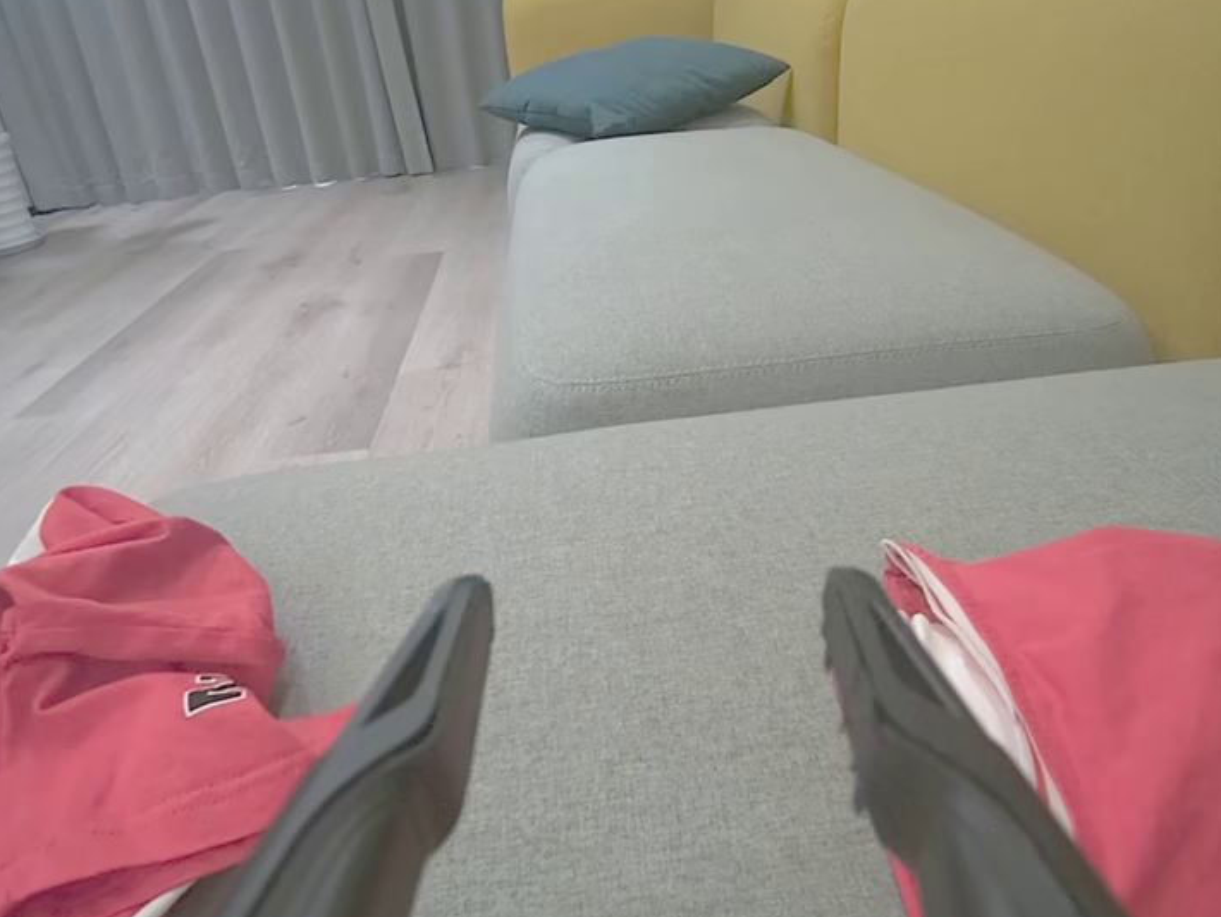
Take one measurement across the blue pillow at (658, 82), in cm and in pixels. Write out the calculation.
Physical size ≈ 66.1 cm
Endpoints: (482, 105), (785, 67)
Size in the image = sqrt((785 - 482)^2 + (105 - 67)^2) = 305 px
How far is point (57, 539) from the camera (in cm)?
34.6
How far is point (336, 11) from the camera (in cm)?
323.6
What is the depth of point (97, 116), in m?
3.328
